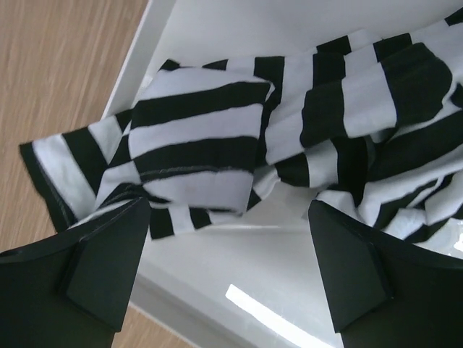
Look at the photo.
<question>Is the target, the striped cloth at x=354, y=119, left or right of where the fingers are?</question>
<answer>right</answer>
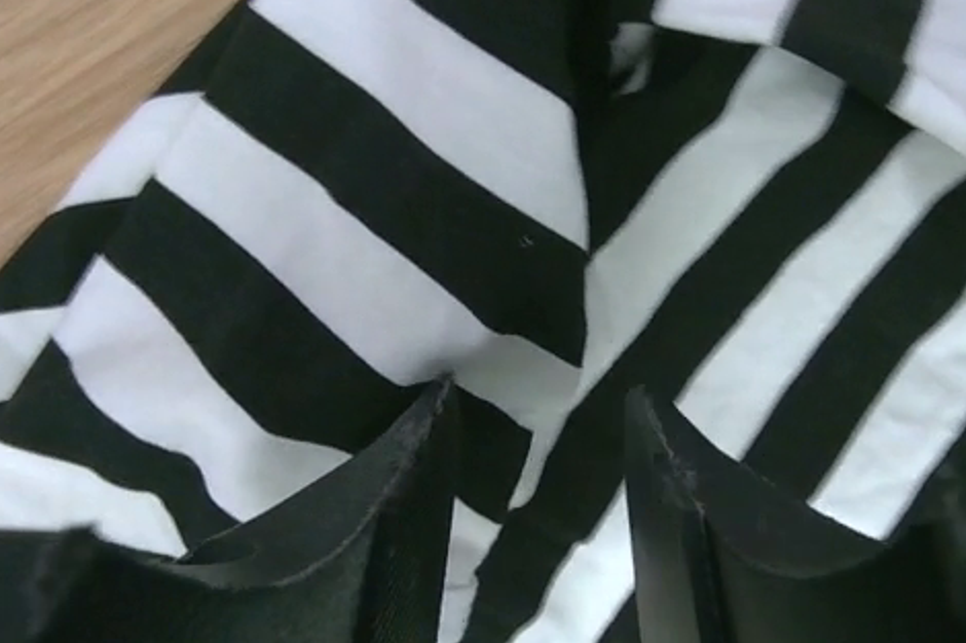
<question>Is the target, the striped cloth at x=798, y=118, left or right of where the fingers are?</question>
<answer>right</answer>
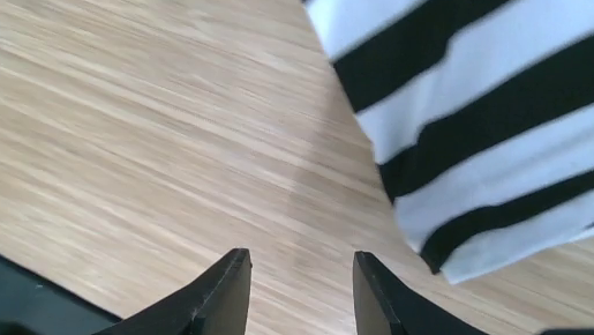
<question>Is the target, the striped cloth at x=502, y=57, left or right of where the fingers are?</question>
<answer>right</answer>
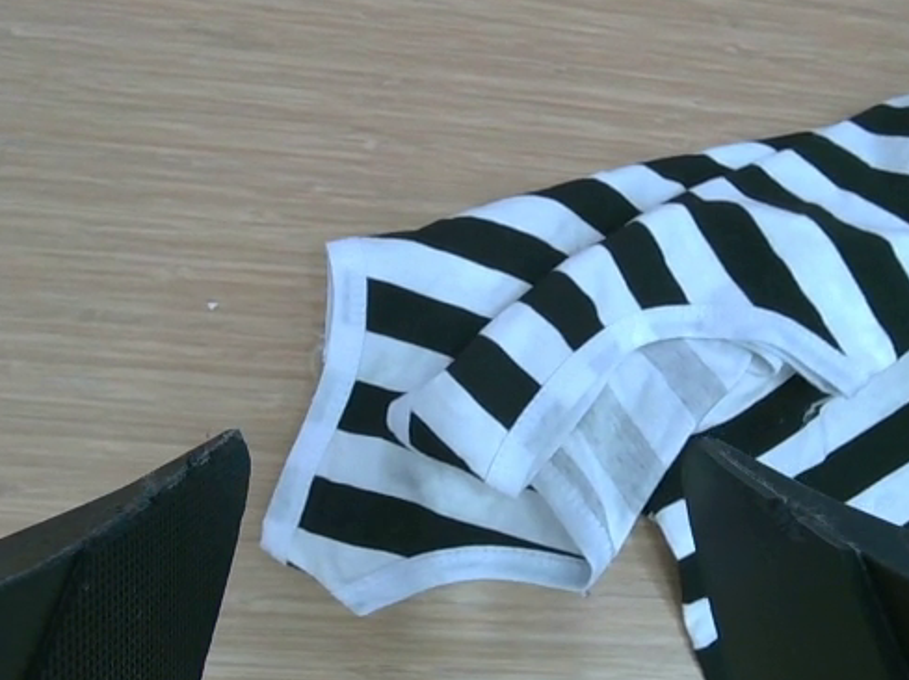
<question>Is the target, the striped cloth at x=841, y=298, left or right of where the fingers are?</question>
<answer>right</answer>
